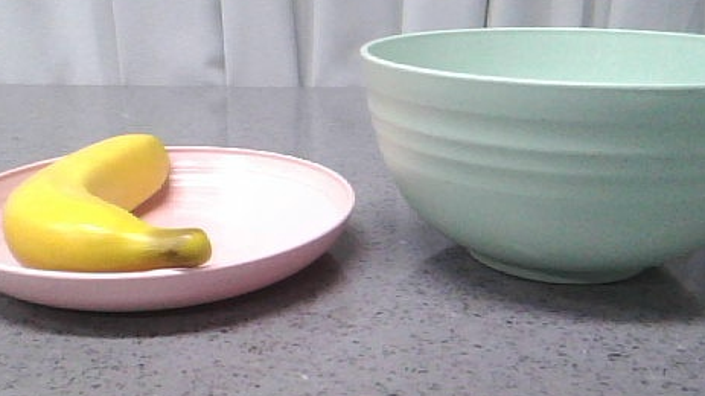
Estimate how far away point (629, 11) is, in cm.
79.8
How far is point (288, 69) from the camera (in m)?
0.83
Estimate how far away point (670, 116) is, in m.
0.26
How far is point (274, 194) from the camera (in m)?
0.44
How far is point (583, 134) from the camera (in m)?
0.26
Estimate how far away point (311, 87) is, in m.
0.85
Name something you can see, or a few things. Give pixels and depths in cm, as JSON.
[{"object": "yellow banana", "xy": [78, 213], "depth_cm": 28.5}, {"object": "pink plate", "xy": [267, 210], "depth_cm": 42.9}, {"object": "green ribbed bowl", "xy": [548, 156], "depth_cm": 27.0}]
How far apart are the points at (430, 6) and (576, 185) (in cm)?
58.9
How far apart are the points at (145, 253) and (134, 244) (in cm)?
0.5
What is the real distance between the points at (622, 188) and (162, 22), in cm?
66.0
